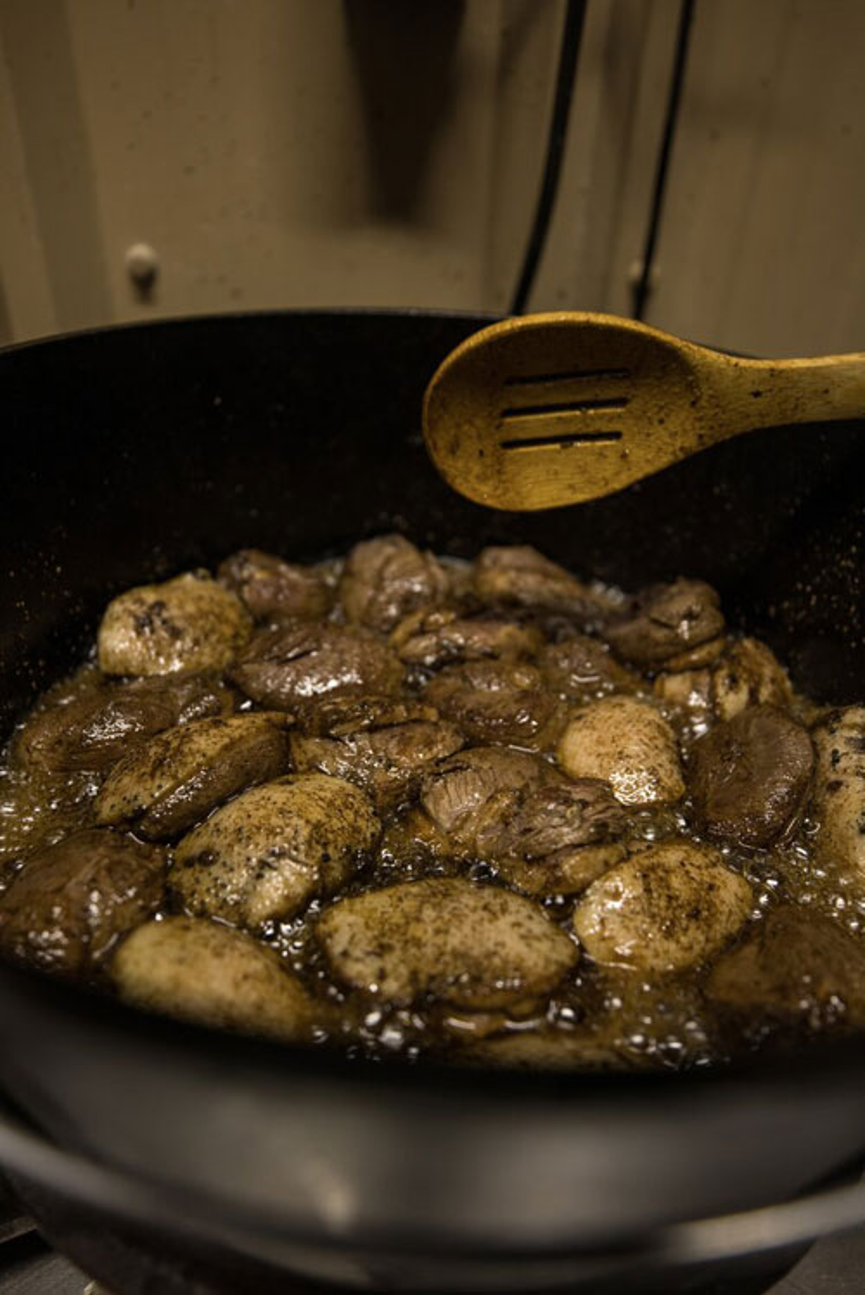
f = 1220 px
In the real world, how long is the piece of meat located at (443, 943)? Roughly 0.073 meters at its longest.
